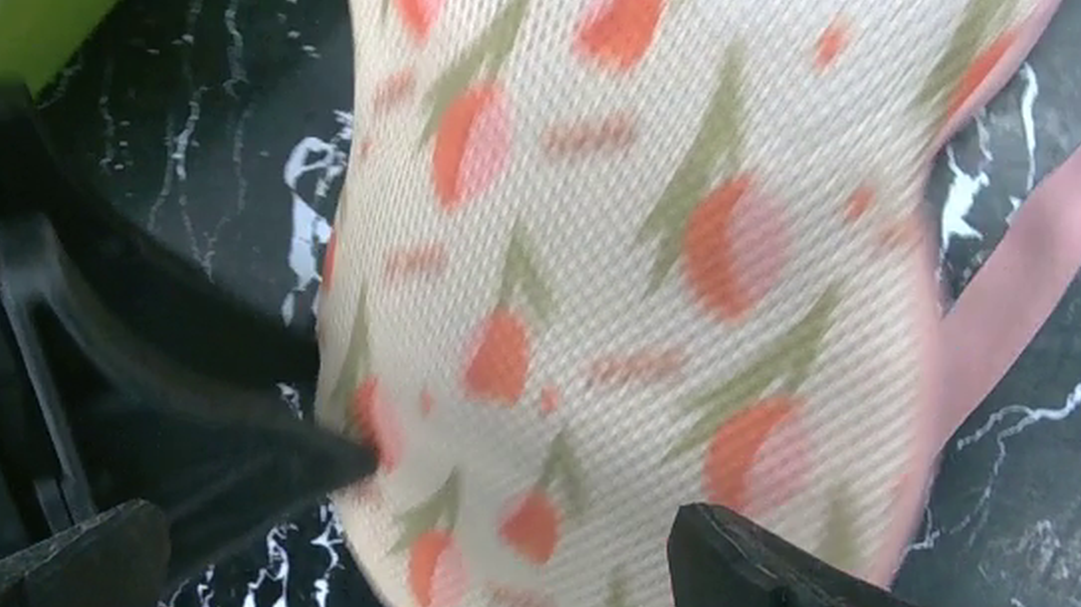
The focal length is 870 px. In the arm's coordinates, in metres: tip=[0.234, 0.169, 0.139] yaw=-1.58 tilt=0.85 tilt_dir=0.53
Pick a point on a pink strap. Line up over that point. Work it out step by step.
Pink strap: pixel (1010, 299)
Where the gripper would land: (572, 442)
Offset right in the picture ≈ 0.092 m
Offset up in the picture ≈ 0.035 m
Picture right, in the arm's axes = (cos(yaw), sin(yaw)) = (cos(-1.58), sin(-1.58)) = (-0.009, -1.000)
Picture up, in the arm's axes = (-sin(yaw), cos(yaw)) = (1.000, -0.009)
Move = offset right · picture right + offset up · picture up = 0.092 · (-0.009, -1.000) + 0.035 · (1.000, -0.009) = (0.034, -0.092) m
New position = tip + move = (0.234, 0.169) + (0.034, -0.092) = (0.268, 0.077) m
Distance to move = √(0.034² + (-0.092)²) = 0.098 m
Lined up already (within 0.02 m)? 0.098 ≥ 0.02, so no
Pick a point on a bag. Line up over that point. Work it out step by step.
Bag: pixel (634, 335)
Where the gripper would land: (572, 442)
Offset right in the picture ≈ 0.015 m
Offset up in the picture ≈ 0.027 m
Picture right, in the arm's axes = (cos(yaw), sin(yaw)) = (cos(-1.58), sin(-1.58)) = (-0.009, -1.000)
Picture up, in the arm's axes = (-sin(yaw), cos(yaw)) = (1.000, -0.009)
Move = offset right · picture right + offset up · picture up = 0.015 · (-0.009, -1.000) + 0.027 · (1.000, -0.009) = (0.027, -0.015) m
New position = tip + move = (0.234, 0.169) + (0.027, -0.015) = (0.261, 0.154) m
Distance to move = √(0.027² + (-0.015)²) = 0.031 m
Lined up already (within 0.02 m)? 0.031 ≥ 0.02, so no
